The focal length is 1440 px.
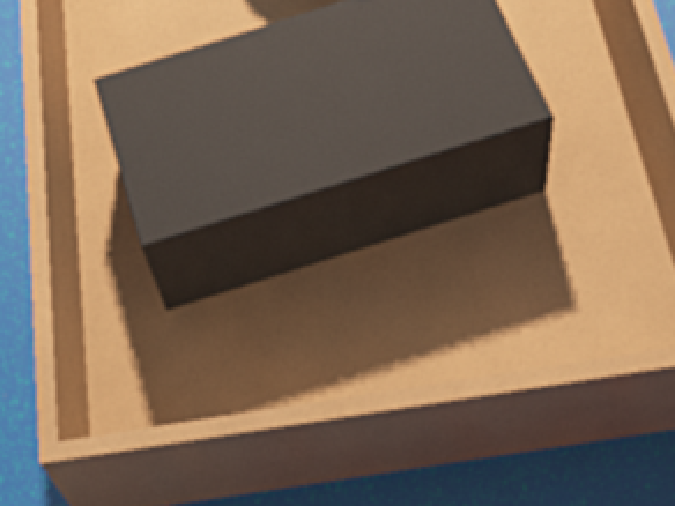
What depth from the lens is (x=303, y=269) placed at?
0.708 meters

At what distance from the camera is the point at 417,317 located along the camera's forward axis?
27.27 inches

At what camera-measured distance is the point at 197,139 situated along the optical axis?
0.667 metres

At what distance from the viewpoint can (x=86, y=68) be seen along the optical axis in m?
0.774

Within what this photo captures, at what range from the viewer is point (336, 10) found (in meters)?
0.696

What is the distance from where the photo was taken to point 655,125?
0.684 metres
